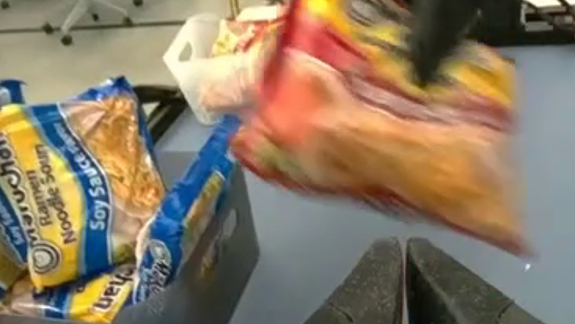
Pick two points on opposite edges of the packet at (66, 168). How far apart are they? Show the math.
Real span ≈ 12.1 cm
Opposite edges: (46, 104), (99, 273)
Apparent span = √((99 - 46)² + (273 - 104)²) = 177 px
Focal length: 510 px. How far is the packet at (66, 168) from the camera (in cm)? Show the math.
Distance = focal length · real span / apparent span = 510 · 12.1 / 177 = 34.9 cm
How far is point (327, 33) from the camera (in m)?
0.210
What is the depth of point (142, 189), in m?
0.371
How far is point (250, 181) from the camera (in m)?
0.478
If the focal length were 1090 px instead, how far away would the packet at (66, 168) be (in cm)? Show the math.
Distance = focal length · real span / apparent span = 1090 · 12.1 / 177 = 74.5 cm
